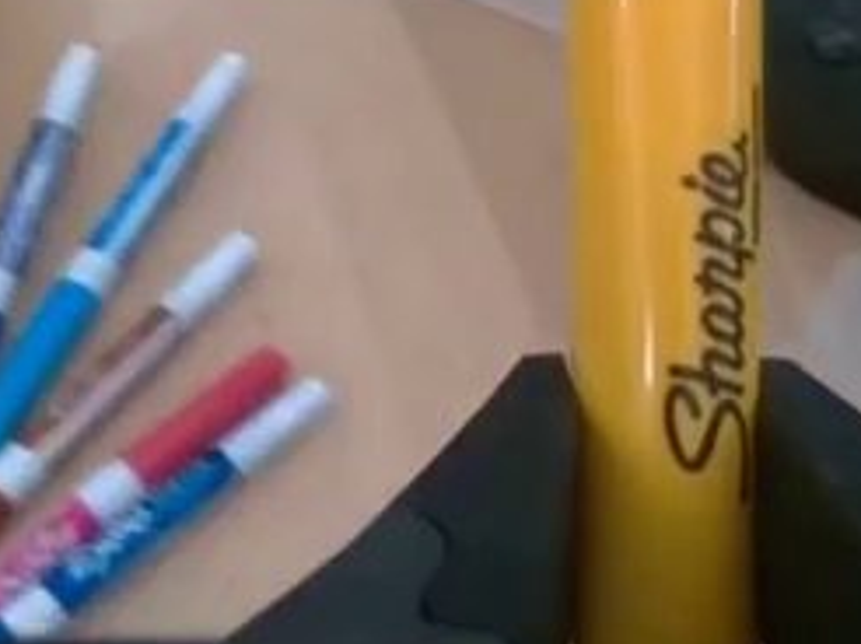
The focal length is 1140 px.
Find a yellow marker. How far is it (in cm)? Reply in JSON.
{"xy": [663, 141], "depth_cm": 9.7}
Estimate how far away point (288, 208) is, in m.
0.330
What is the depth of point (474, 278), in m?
0.334
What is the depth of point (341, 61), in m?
0.364
